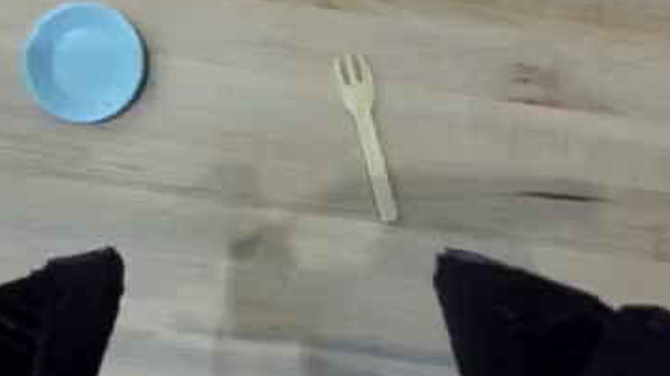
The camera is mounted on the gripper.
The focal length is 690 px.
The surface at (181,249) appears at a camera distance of 45 cm.
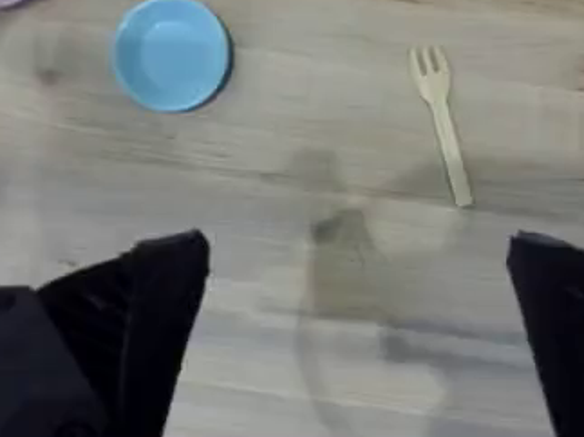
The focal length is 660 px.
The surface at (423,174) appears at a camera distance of 45 cm.
